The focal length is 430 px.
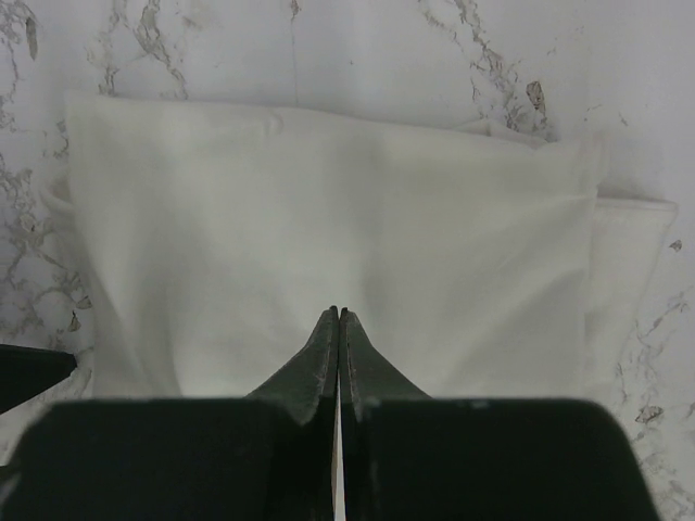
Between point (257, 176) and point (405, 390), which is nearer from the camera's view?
point (405, 390)

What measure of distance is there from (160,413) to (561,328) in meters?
0.187

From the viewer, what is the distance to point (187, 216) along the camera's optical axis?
0.189m

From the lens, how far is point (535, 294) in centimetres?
18.5

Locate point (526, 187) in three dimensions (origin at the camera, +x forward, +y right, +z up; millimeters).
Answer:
(181, 78, 32)

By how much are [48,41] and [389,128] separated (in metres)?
0.179

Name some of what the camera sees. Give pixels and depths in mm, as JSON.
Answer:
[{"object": "white cloth", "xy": [326, 217], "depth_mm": 190}]

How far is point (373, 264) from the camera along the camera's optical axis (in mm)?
190

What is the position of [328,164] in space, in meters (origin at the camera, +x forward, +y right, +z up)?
(0.188, -0.008, 0.043)

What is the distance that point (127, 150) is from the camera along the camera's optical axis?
7.29 inches

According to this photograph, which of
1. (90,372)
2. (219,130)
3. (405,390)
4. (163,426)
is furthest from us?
(90,372)

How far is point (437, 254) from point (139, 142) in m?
0.140

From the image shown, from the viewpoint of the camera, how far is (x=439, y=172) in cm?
18.5

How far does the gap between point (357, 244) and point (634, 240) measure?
4.98 inches

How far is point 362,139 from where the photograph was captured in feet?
0.614

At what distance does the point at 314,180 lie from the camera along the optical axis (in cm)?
18.9

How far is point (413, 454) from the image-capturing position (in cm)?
3.1

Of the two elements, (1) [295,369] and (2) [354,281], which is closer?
(1) [295,369]
